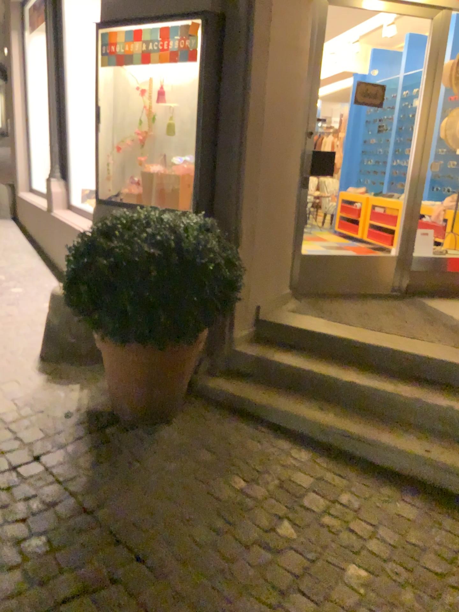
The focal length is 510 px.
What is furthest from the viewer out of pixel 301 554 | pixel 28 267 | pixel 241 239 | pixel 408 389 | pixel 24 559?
pixel 28 267

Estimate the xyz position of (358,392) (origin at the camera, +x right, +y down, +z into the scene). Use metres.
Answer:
(0.67, 0.48, 2.64)

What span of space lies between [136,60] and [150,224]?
1053 mm

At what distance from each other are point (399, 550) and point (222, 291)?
1227 mm

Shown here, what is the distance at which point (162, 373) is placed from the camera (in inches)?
93.7

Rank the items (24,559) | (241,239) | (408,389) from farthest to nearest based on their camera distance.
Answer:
1. (241,239)
2. (408,389)
3. (24,559)

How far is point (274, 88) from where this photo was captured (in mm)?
2836

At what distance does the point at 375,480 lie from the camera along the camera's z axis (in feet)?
7.42

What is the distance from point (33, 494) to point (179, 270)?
40.8 inches

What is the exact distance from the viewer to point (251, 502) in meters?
2.02

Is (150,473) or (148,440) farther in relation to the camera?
(148,440)

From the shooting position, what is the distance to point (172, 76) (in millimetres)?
2748

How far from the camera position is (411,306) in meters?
3.73

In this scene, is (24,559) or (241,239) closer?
(24,559)

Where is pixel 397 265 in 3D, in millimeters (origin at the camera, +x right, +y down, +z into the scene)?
(1315, -265, 4004)

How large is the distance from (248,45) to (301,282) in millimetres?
1787

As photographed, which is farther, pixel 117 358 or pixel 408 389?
pixel 408 389

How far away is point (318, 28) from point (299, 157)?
36.2 inches

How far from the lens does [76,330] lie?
9.57 feet

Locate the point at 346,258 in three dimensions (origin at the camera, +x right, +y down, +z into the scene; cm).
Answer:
(92, -32, 399)

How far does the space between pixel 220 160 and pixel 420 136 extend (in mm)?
1944

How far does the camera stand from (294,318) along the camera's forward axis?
3.21 m

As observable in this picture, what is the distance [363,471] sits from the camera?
7.63 feet
